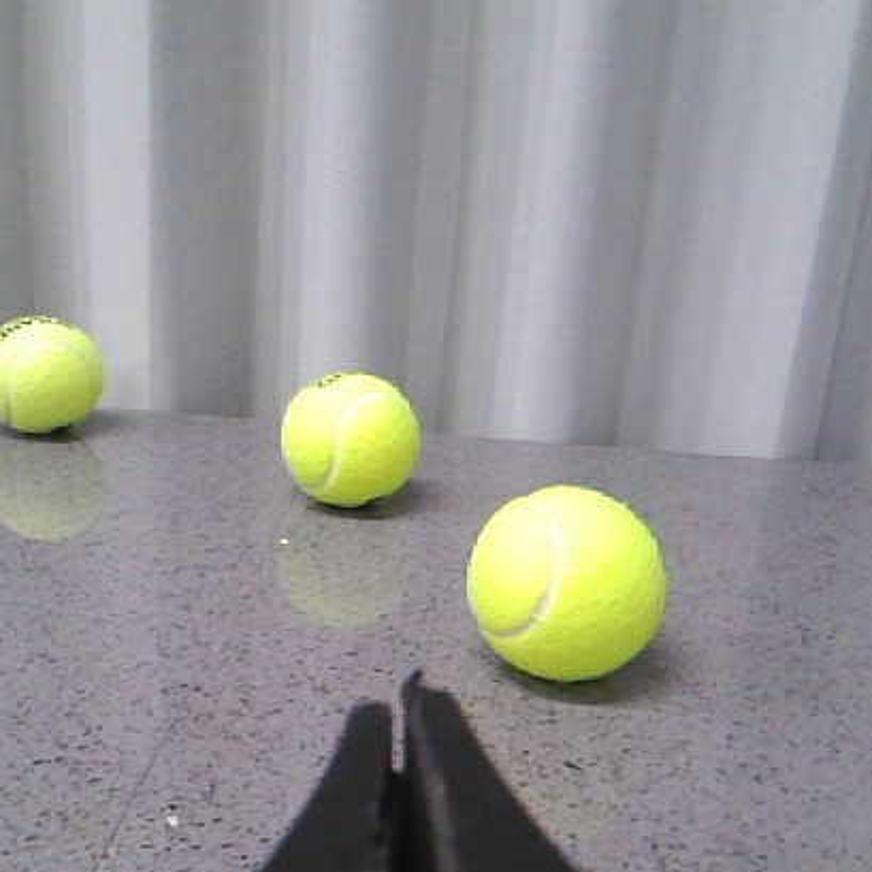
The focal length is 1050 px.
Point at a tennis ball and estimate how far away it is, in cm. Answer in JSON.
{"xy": [566, 566], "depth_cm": 33.7}
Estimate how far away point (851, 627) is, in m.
0.421
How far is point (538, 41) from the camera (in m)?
0.601
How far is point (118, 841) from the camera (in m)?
0.270
